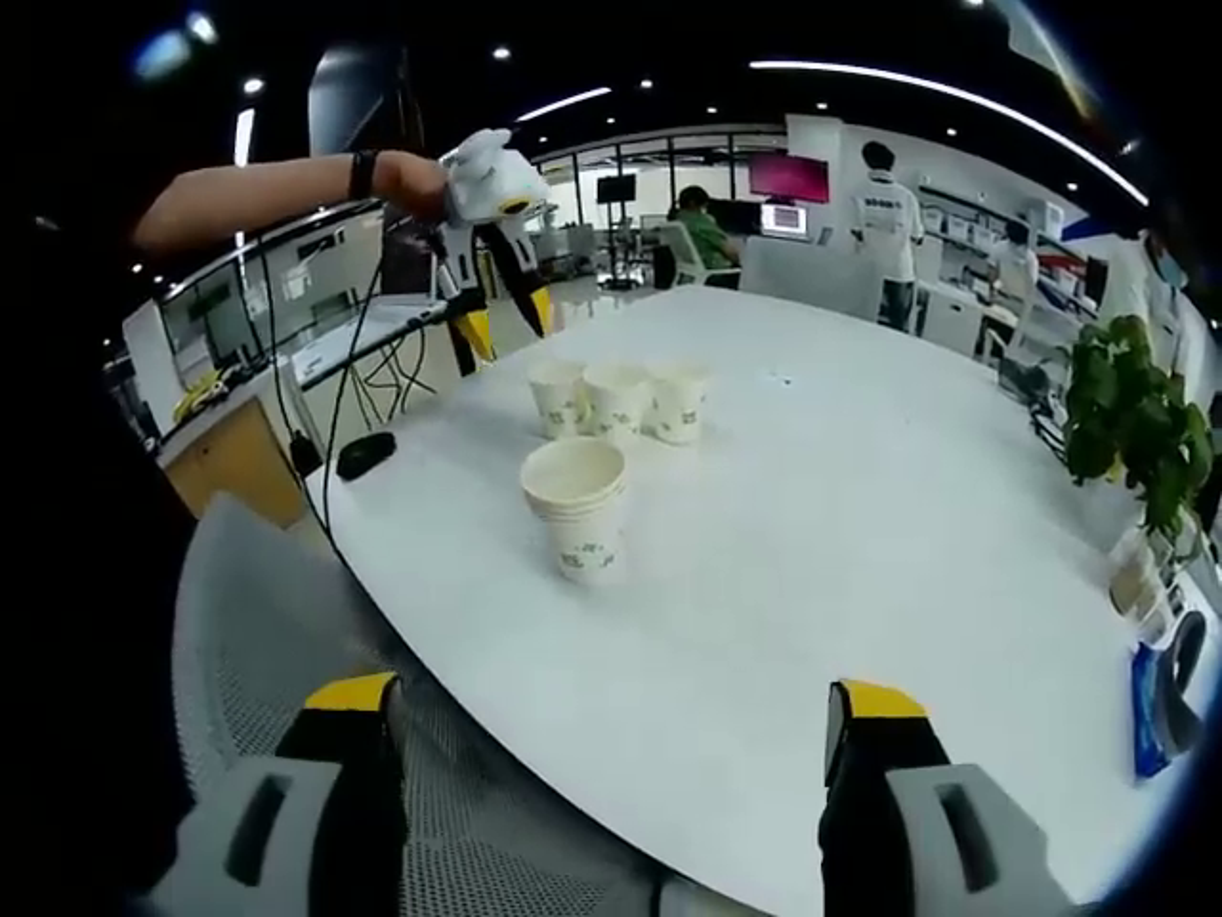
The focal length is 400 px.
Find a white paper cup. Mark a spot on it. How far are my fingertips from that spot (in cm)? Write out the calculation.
Where the fingertips would meet: at (648, 649), depth: about 12.8 cm
White paper cup: at (617, 386), depth: about 40.6 cm
Forward = object depth - fingertip depth = 40.6 - 12.8 = 27.8 cm
Right of the fingertips: about -0.8 cm
Down from the fingertips: about -15.7 cm
Distance = sqrt(forward^2 + right^2 + down^2) = sqrt(27.8^2 + (-0.8)^2 + (-15.7)^2) = 31.9 cm
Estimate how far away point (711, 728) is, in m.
0.220
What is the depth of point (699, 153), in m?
3.930
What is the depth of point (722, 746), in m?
0.209
